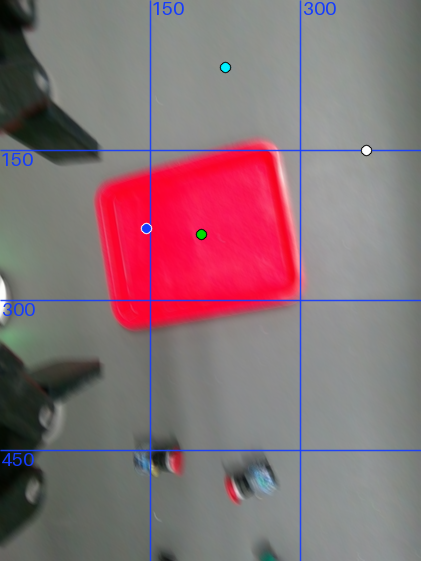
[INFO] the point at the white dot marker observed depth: 53.4 cm.
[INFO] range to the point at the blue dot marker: 62.3 cm.
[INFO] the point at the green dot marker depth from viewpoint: 59.7 cm.
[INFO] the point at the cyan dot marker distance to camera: 58.9 cm.
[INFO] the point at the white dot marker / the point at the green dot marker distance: 29.7 cm.
